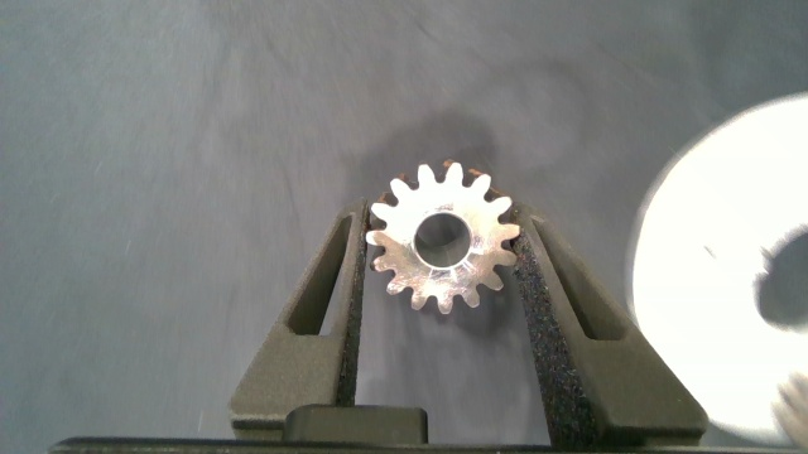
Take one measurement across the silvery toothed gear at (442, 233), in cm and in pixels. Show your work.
Real span ~ 3.8 cm
Endpoints: (426, 166), (457, 294)
Span in the image = sqrt((457 - 426)**2 + (294 - 166)**2) = 132 px
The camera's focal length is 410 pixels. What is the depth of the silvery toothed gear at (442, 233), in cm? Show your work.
Distance from the camera = focal length * real span / span in the image = 410 * 3.8 / 132 = 11.8 cm
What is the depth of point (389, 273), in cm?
17.4
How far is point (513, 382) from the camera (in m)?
0.183
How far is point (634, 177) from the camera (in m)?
0.167
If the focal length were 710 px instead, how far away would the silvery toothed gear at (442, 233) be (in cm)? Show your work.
Distance from the camera = focal length * real span / span in the image = 710 * 3.8 / 132 = 20.4 cm
